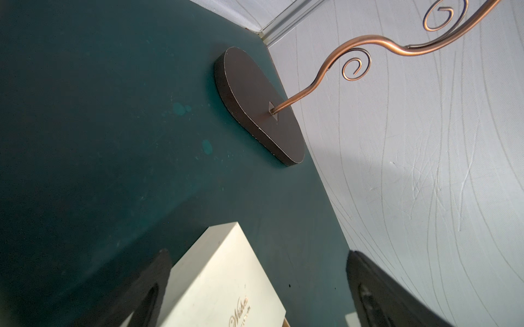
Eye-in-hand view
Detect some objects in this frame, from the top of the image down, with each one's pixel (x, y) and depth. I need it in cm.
1. copper metal stand: [248, 95], 24.9 cm
2. white box: [220, 281], 11.1 cm

